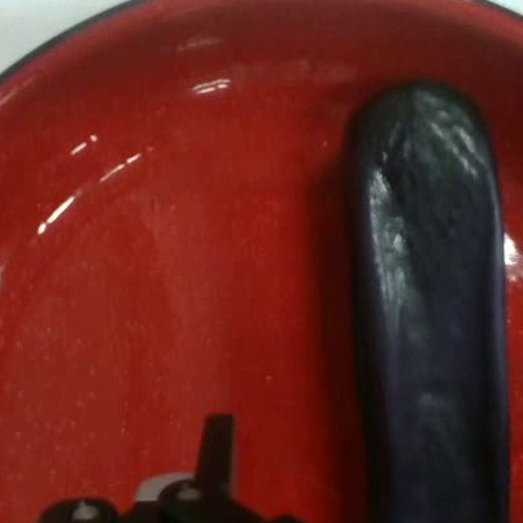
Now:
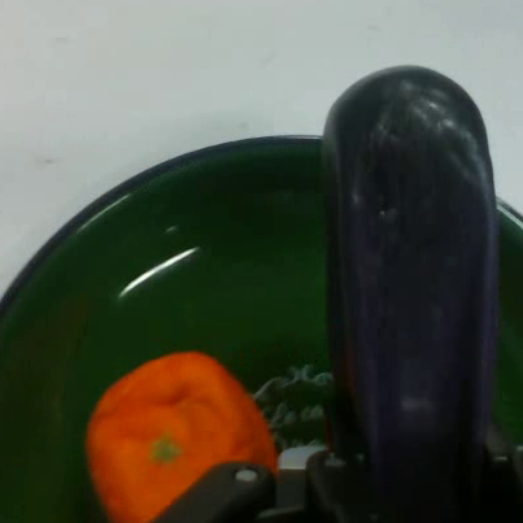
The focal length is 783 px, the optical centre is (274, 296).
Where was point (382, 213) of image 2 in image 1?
moved
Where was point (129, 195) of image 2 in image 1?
out of view
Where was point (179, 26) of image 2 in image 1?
out of view
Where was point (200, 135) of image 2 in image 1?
out of view
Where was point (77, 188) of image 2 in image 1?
out of view
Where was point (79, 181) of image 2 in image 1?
out of view
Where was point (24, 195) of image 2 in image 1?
out of view
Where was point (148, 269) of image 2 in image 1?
out of view
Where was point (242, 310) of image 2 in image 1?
out of view
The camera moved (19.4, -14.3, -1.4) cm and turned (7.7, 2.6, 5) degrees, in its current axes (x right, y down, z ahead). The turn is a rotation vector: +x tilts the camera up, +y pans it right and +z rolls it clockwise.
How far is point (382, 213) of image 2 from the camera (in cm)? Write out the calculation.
Match in image 1: it moved, so can't triangulate
Depth ≈ 14.9 cm
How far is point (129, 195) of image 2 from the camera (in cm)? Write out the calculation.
Match in image 1: out of view, so can't triangulate
Depth ≈ 28.4 cm
